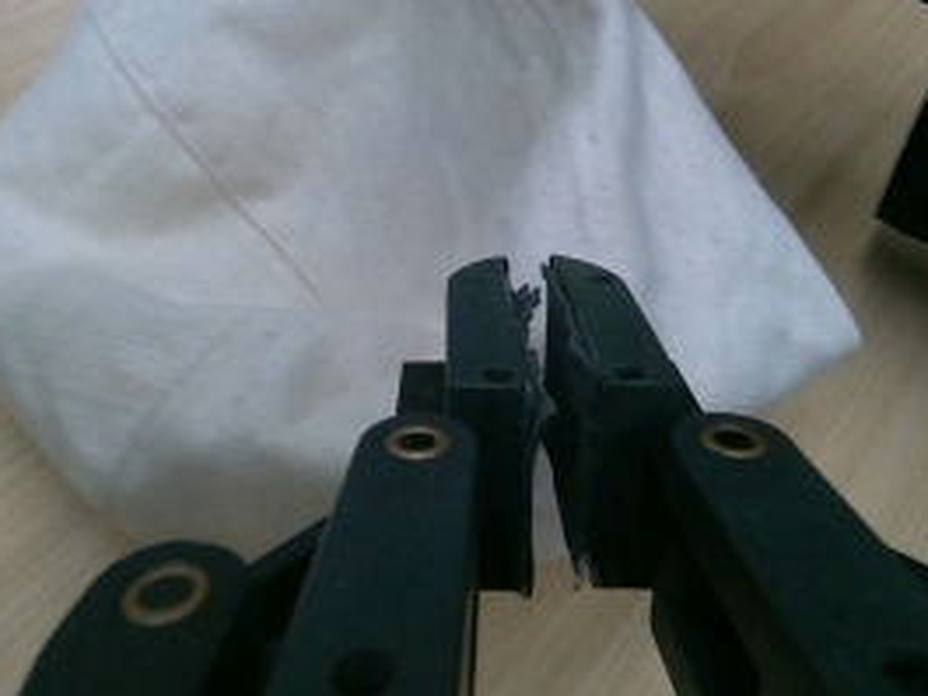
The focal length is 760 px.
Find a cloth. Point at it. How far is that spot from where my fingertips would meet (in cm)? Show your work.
Where the fingertips would meet: pixel (517, 323), depth ~ 11.2 cm
Cloth: pixel (362, 96), depth ~ 19.8 cm
Ahead = object depth - fingertip depth = 19.8 - 11.2 = 8.6 cm
Right of the fingertips ~ -3.2 cm
Down from the fingertips ~ -5.4 cm
Distance = sqrt(ahead**2 + right**2 + down**2) = sqrt(8.6**2 + (-3.2)**2 + (-5.4)**2) = 10.6 cm
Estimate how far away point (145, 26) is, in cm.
20.0
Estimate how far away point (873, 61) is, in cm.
29.9
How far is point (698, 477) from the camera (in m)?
0.067
